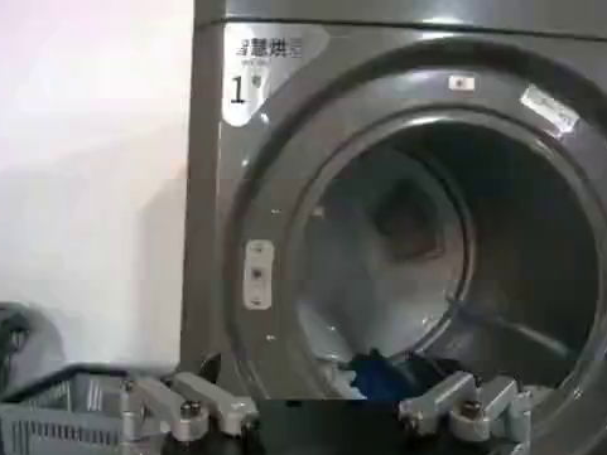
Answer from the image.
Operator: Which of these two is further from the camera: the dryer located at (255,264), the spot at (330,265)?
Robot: spot at (330,265)
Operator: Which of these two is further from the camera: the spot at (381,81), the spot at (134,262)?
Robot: spot at (134,262)
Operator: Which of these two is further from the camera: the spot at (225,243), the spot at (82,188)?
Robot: spot at (82,188)
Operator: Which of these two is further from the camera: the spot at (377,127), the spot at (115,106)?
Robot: spot at (115,106)
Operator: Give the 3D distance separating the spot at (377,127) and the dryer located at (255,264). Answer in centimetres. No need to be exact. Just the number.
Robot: 2
